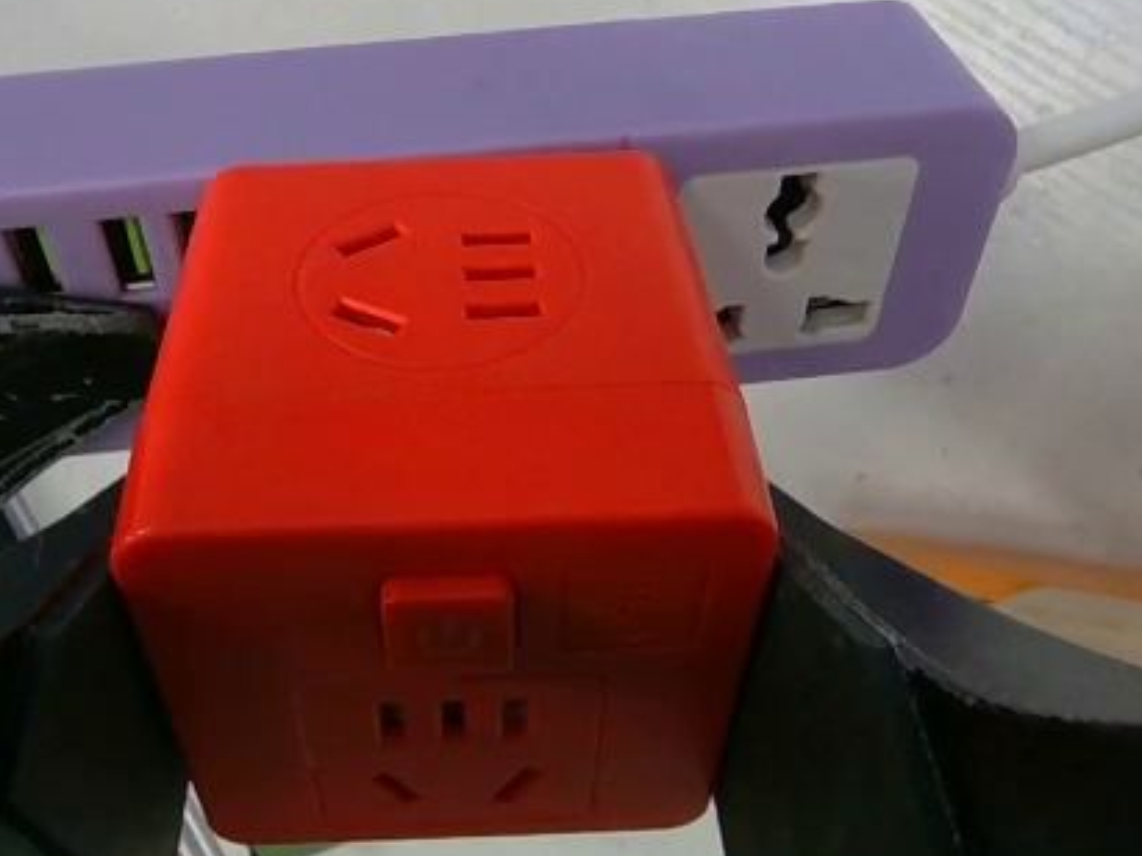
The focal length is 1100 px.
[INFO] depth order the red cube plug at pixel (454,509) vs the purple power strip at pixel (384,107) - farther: purple power strip
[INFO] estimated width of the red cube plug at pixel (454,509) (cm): 5.6
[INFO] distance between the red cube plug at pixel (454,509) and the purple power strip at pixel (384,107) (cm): 6.8
